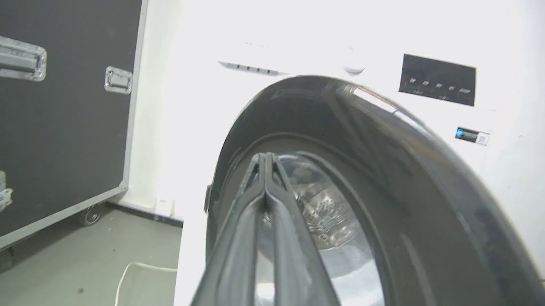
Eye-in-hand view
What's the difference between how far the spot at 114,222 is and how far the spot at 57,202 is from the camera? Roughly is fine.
11 inches.

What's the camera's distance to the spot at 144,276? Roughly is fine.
31 inches.

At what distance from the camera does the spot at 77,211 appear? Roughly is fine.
36 inches.

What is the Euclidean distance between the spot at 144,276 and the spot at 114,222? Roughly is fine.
19 inches.

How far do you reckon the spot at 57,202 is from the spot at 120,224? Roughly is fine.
13 inches.

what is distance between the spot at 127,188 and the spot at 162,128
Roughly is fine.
16 inches.

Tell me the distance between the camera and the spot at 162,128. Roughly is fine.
40 inches.

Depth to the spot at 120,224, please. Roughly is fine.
42 inches.

